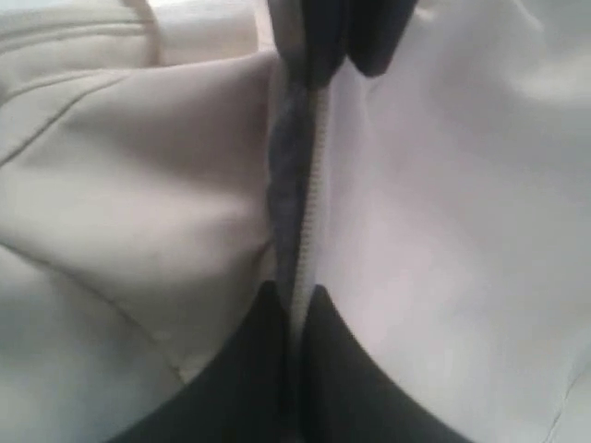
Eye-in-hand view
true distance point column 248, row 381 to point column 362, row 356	23 mm
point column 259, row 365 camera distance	80 mm
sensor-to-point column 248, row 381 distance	74 mm
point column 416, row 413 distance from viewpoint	67 mm
